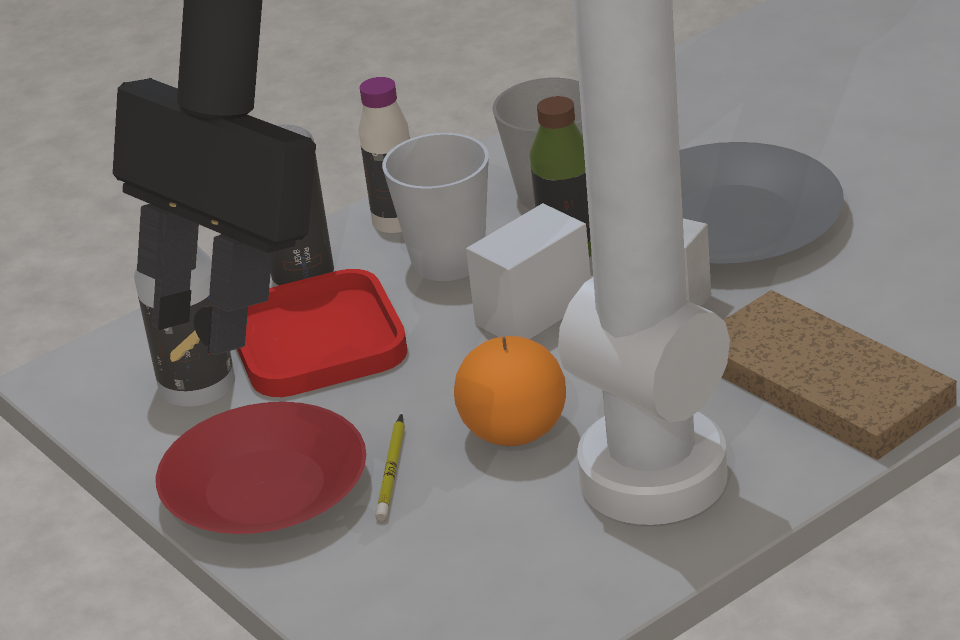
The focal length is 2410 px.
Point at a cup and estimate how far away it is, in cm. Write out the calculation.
Pixel: (439, 200)
Edges: (435, 133), (435, 280)
Apparent span = 280 - 133 = 147 px
Real span ≈ 12.2 cm
Depth = focal length * real span / apparent span = 2410 * 12.2 / 147 = 200.0 cm
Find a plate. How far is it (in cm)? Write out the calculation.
Pixel: (260, 467)
Edges: (158, 493), (363, 442)
Apparent span = sqrt((363 - 158)^2 + (493 - 442)^2) = 211 px
Real span ≈ 15.5 cm
Depth = focal length * real span / apparent span = 2410 * 15.5 / 211 = 177.0 cm
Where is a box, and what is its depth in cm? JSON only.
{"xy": [528, 272], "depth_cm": 188.7}
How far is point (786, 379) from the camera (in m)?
1.802
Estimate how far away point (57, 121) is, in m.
4.142
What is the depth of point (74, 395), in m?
1.918
